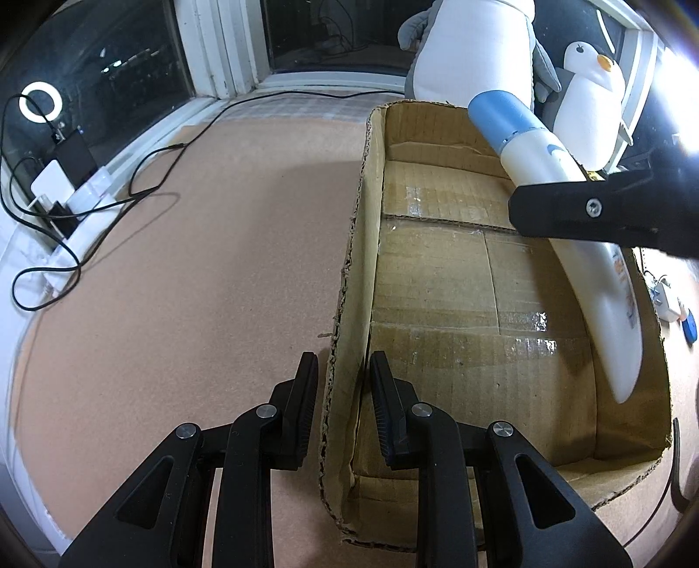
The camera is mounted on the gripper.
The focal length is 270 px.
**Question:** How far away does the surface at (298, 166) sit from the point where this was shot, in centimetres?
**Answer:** roughly 23.1 centimetres

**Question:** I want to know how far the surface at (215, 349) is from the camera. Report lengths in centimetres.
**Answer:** roughly 14.2 centimetres

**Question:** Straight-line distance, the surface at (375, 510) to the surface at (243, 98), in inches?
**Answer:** roughly 22.3 inches

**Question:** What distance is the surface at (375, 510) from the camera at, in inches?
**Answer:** roughly 3.6 inches

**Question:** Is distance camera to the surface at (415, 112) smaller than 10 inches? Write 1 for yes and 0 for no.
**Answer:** 1

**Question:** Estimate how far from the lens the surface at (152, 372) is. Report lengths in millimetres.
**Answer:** roughly 133 millimetres

